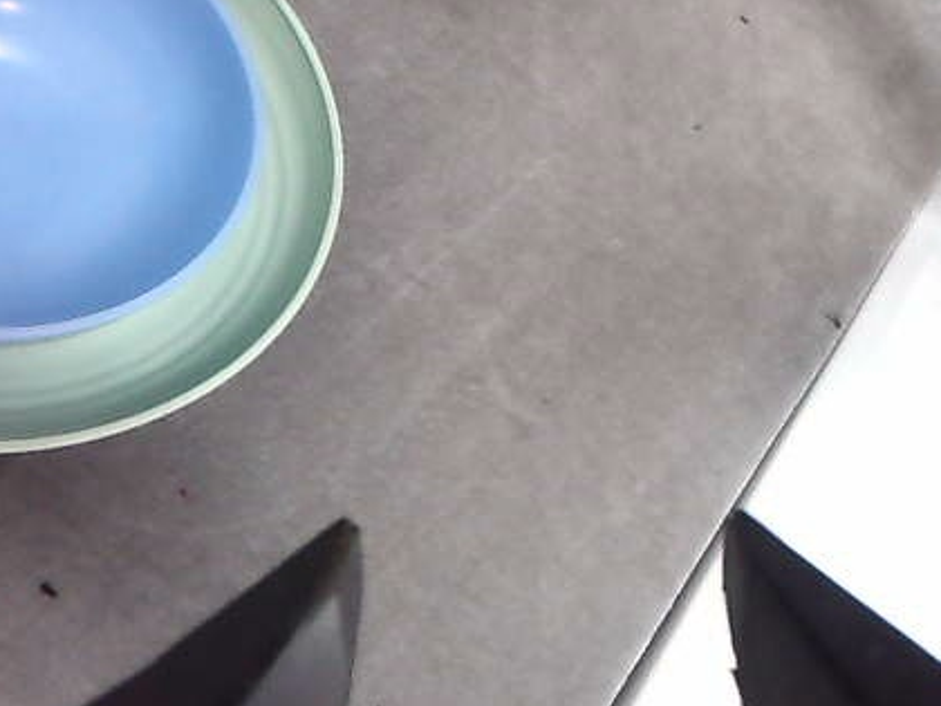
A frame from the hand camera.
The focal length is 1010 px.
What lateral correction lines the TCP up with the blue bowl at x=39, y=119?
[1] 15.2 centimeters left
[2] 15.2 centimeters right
[1] 15.2 centimeters left
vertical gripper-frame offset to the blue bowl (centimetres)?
1.5 centimeters up
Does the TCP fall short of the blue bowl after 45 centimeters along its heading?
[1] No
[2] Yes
[1] No
